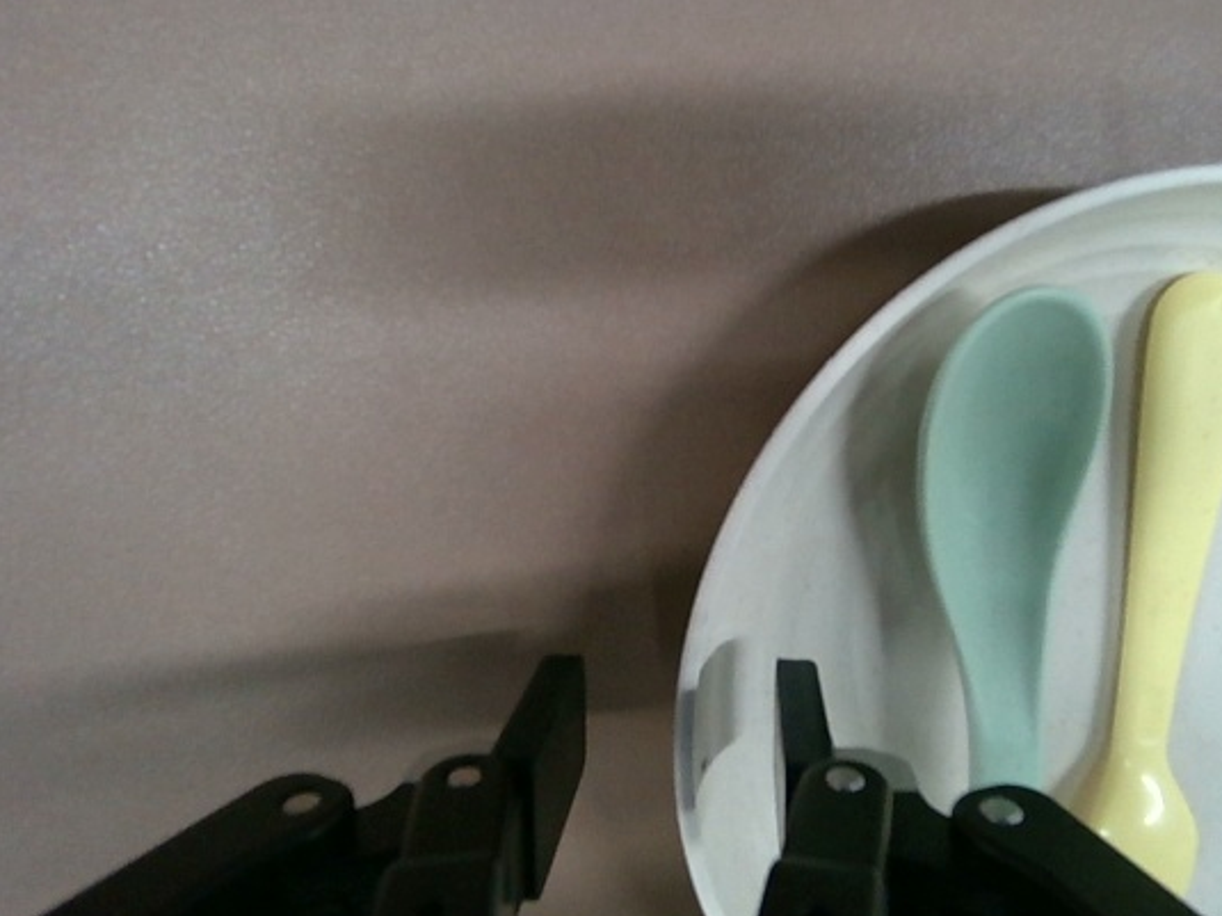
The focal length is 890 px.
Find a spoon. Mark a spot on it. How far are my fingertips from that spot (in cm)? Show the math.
Where the fingertips would meet: pixel (677, 742), depth ≈ 16.4 cm
Spoon: pixel (1017, 396), depth ≈ 16.4 cm
Forward = object depth - fingertip depth = 16.4 - 16.4 = 0.0 cm
Right of the fingertips ≈ 6.3 cm
Down from the fingertips ≈ -6.4 cm
Straight-line distance = √(forward² + right² + down²) = √(0.0² + 6.3² + (-6.4)²) = 9.0 cm
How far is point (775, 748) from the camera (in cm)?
17.2
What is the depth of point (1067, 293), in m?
0.163
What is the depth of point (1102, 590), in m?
0.189
